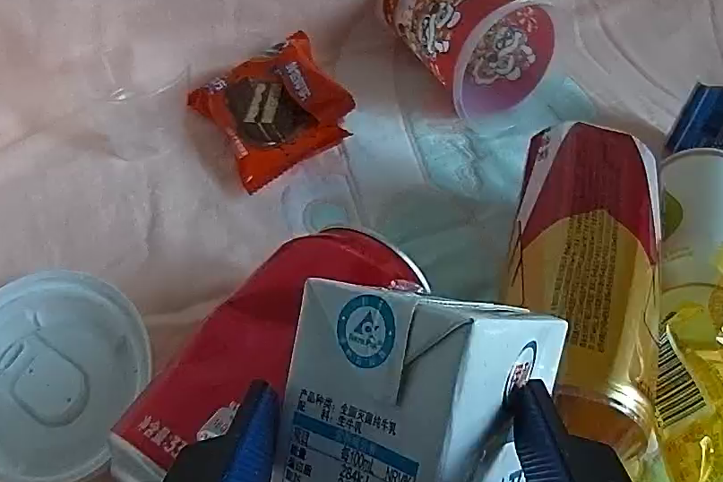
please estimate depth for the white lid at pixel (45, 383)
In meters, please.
Roughly 0.183 meters from the viewpoint.

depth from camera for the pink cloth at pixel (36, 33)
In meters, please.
Roughly 0.238 meters.

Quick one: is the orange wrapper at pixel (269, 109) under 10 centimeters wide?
Yes

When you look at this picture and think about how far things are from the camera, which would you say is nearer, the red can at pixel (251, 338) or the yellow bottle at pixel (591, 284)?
I'd say the red can.

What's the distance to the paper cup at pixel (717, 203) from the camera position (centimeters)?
I'd say 23.1 centimeters.

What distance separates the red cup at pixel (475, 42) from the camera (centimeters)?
The depth is 27.4 centimeters.

